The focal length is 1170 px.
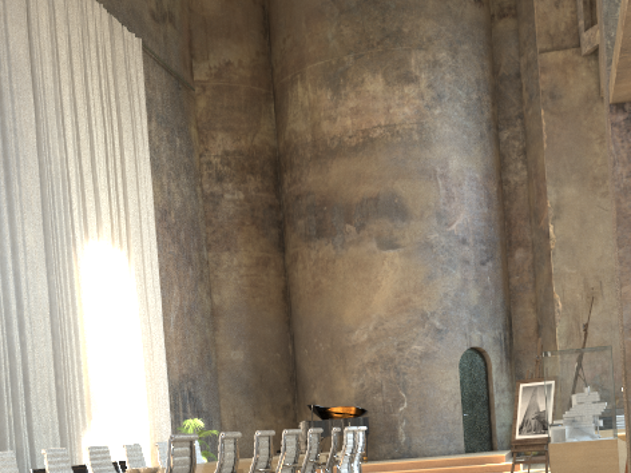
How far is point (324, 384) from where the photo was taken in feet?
85.3

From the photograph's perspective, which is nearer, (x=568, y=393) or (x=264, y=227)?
(x=264, y=227)

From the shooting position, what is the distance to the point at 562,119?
18.8 m

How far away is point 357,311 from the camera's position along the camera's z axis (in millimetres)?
25636

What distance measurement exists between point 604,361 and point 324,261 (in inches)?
1004

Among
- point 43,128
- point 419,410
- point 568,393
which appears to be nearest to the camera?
point 43,128

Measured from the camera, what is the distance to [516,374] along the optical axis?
2661 centimetres

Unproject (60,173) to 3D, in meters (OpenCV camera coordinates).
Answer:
(-3.93, -0.96, 18.60)

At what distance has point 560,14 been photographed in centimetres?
1914

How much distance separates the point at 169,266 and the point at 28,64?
670 centimetres

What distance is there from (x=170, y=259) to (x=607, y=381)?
104ft

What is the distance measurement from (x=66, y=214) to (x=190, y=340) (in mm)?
6661

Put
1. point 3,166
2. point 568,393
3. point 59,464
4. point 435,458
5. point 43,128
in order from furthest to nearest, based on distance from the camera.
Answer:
point 568,393, point 435,458, point 43,128, point 3,166, point 59,464

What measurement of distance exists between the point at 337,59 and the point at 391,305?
538cm

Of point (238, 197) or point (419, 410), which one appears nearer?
point (419, 410)

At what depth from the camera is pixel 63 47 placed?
767 inches

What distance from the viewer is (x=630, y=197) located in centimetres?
1157

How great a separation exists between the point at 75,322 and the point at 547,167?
7611mm

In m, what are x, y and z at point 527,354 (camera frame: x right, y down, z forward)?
(4.75, 2.63, 26.62)

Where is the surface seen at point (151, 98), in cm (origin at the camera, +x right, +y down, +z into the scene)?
(-324, -266, 2412)

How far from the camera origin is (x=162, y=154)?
24.3 meters

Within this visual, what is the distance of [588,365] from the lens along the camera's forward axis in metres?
48.8

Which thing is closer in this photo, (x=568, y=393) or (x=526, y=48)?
(x=526, y=48)
